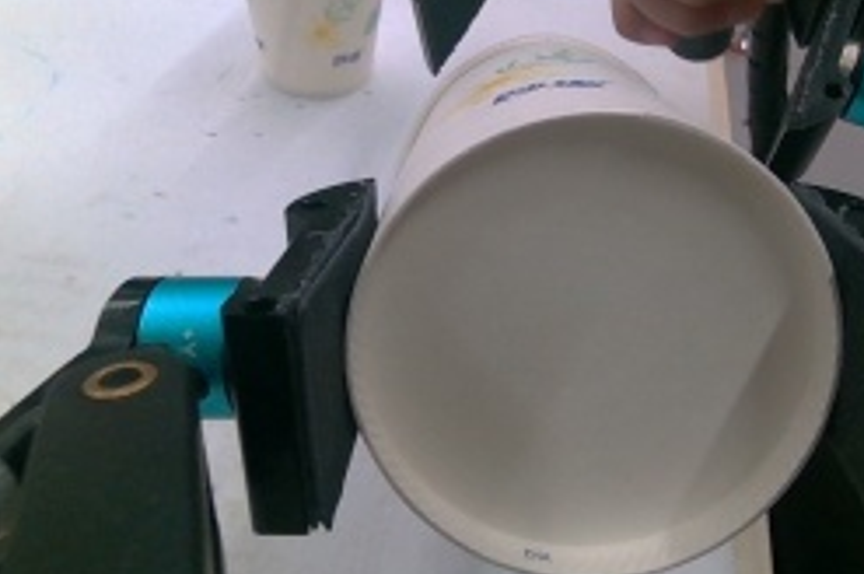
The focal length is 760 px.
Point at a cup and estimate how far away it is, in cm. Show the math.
Position in the image: (592, 337)
Opposite edges: (432, 524), (722, 138)
Size in pixels = √((722 - 432)² + (524 - 138)²) = 483 px
Real size ≈ 5.4 cm
Depth = focal length × real size / size in pixels = 760 × 5.4 / 483 = 8.5 cm
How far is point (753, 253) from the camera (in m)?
0.083
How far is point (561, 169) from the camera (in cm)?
8.1
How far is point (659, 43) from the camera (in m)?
0.247
